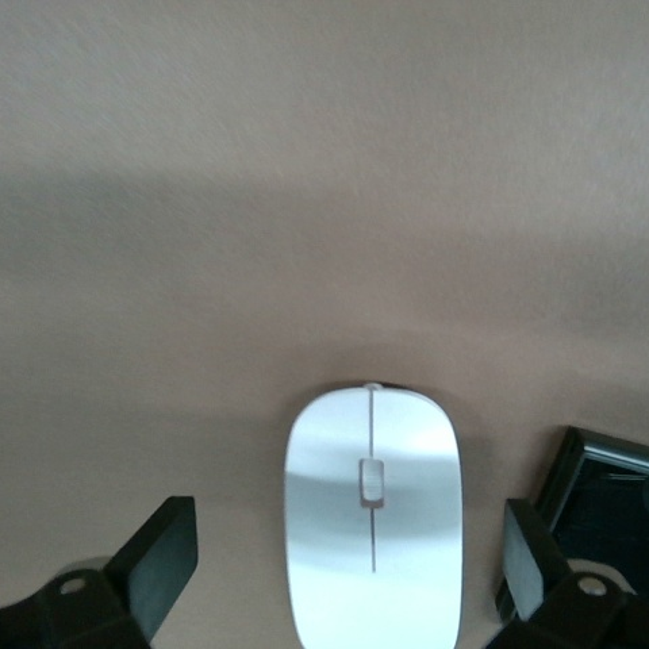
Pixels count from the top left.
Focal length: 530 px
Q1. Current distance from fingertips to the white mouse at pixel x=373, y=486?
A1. 16 mm

